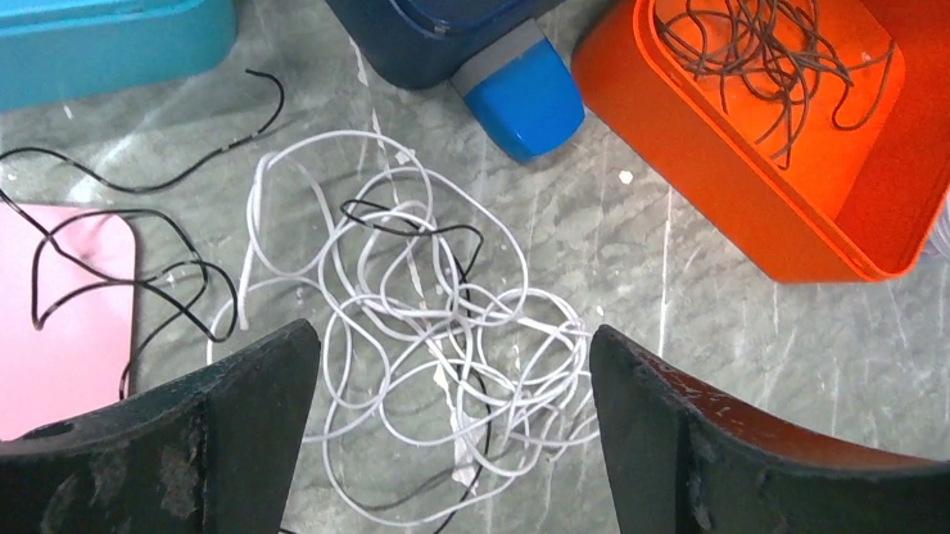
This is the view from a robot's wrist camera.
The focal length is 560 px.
(1) To line up with the orange tray at (829, 241), should the gripper head left or head right?
Solution: right
(2) To bring the orange tray at (829, 241) over to the blue eraser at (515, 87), does the robot need to move it down or up in the image?
Solution: up
(3) Across the image, toward the orange tray at (829, 241), which way does the blue eraser need to go? Left or right?
Solution: right
(4) Quick check: if the gripper pushes 6 cm straight ahead, do the fingertips stop short of the blue eraser?
Solution: yes
